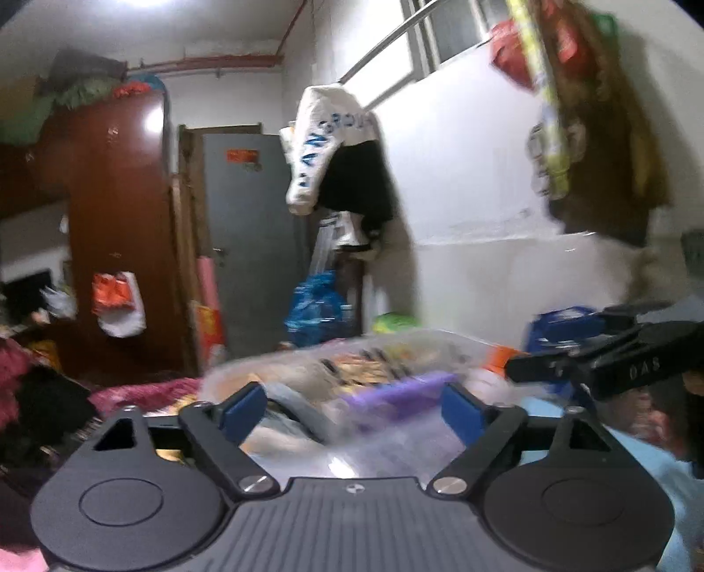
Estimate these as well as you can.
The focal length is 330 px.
> Is the basket at x=440, y=343 further away from the camera than the white wall at x=455, y=161? Yes or no?
no
> Is the grey door at x=246, y=238 further away from the camera than the spot at pixel x=500, y=376? Yes or no?
yes
> Is the spot at pixel x=125, y=191 further away from the camera than the spot at pixel x=572, y=211? Yes or no?
yes
> Is the spot at pixel x=280, y=60 further away from the camera than the spot at pixel x=566, y=265? Yes or no?
yes
> Is the spot at pixel x=187, y=326 further away from the camera than the spot at pixel x=261, y=342? Yes or no?
no
> Let me check the distance from the spot at pixel x=500, y=376 to the grey door at x=246, y=238. Measure in meters. Leave out the unit.
2.57
